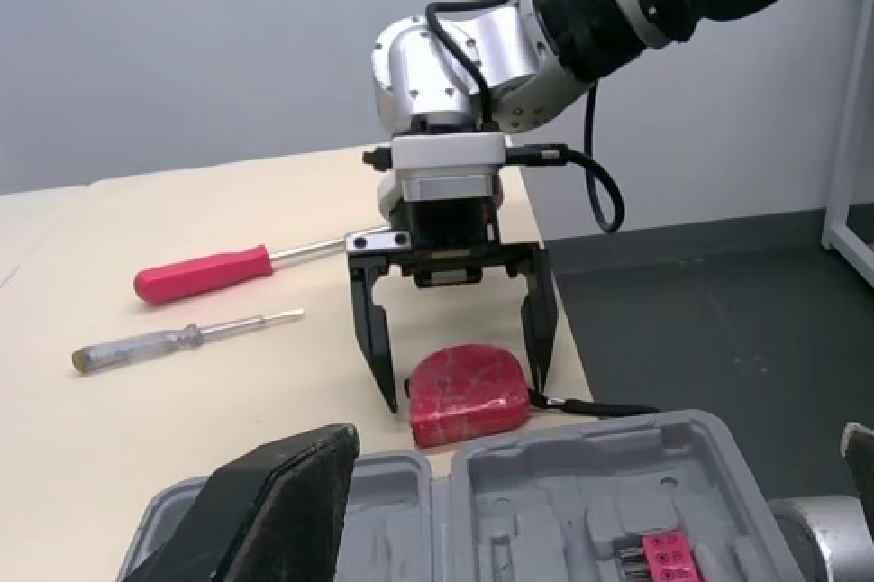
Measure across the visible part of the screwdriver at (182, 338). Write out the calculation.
Physical span ≈ 13.0 cm
Edges: (73, 363), (303, 311)
Apparent span = sqrt((303 - 73)^2 + (363 - 311)^2) = 236 px
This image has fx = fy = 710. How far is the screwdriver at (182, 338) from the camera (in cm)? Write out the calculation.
Depth = focal length * physical span / apparent span = 710 * 13.0 / 236 = 39.1 cm
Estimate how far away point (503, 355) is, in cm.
35.6
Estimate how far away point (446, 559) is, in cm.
26.2
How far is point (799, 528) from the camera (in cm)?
32.0
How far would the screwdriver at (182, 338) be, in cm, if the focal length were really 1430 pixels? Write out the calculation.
Depth = focal length * physical span / apparent span = 1430 * 13.0 / 236 = 78.8 cm
